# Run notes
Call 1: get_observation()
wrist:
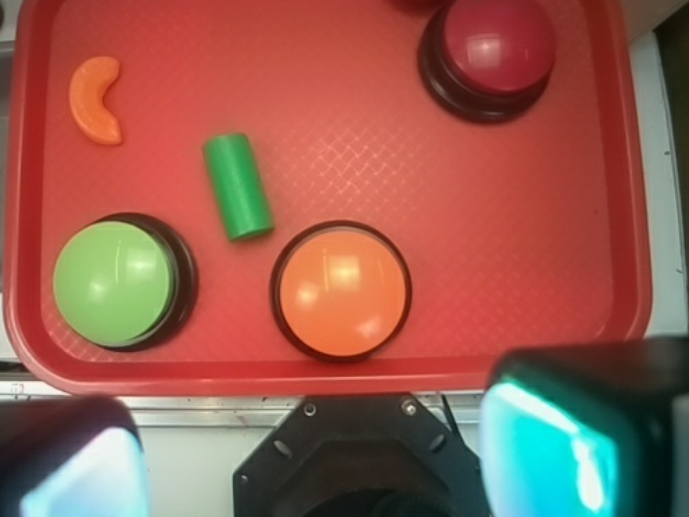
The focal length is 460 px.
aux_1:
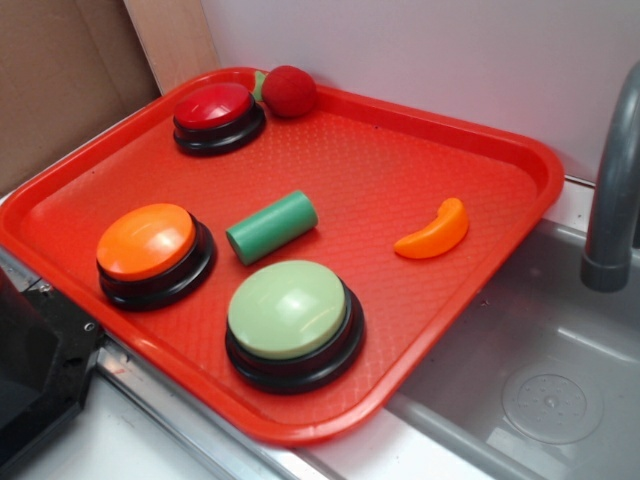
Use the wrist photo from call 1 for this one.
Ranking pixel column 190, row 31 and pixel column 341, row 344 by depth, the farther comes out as pixel column 190, row 31.
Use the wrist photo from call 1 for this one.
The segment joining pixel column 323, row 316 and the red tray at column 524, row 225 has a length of fifteen centimetres.
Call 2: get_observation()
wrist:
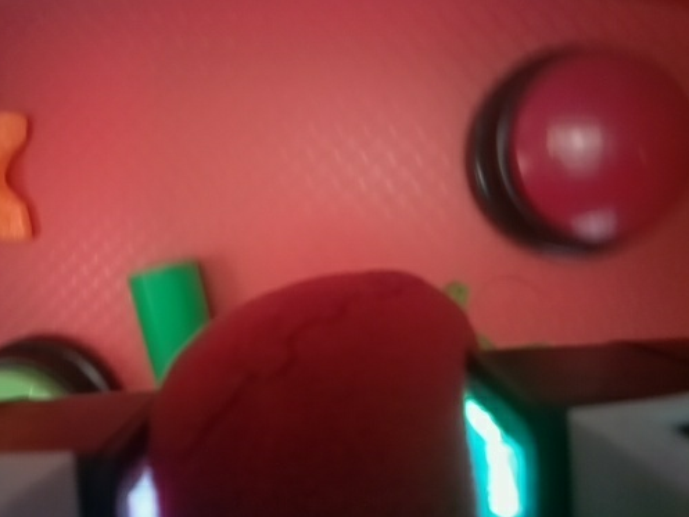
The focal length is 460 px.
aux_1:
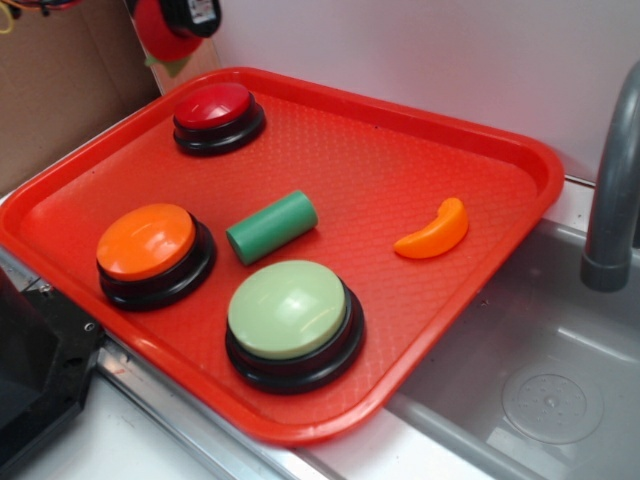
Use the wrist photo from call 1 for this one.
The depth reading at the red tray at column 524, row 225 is thirty-one centimetres.
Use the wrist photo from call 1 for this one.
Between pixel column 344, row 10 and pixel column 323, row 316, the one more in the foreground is pixel column 323, row 316.
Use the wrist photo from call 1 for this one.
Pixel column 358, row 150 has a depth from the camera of thirty-one centimetres.
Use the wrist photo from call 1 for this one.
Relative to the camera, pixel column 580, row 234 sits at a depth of thirty-one centimetres.
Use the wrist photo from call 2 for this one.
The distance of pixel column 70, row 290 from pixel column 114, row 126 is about eight centimetres.
